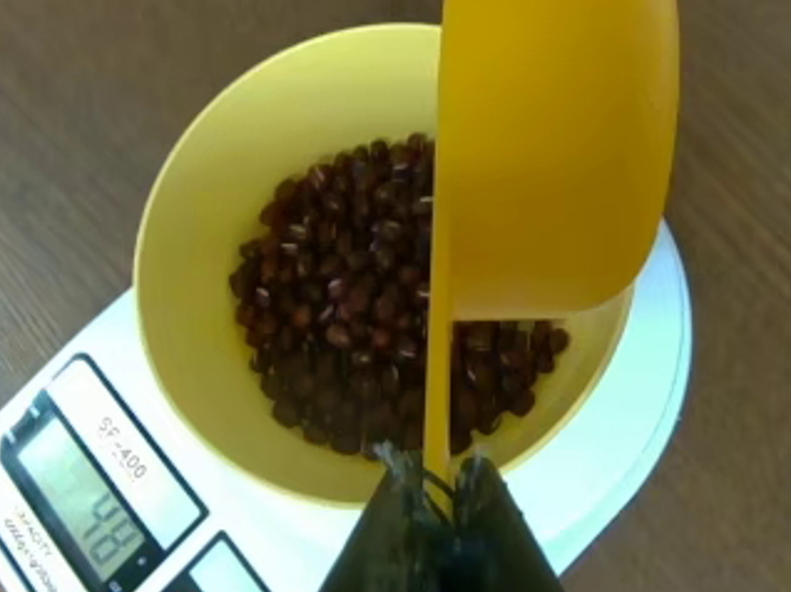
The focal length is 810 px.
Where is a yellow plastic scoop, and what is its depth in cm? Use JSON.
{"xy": [555, 60], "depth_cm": 10.0}
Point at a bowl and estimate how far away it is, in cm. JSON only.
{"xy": [342, 90], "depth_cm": 22.6}
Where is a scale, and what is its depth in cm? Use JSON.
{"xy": [148, 550], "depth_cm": 23.2}
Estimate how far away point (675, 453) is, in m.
0.25
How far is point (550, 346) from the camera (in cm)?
21.3
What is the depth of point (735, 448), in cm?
24.5
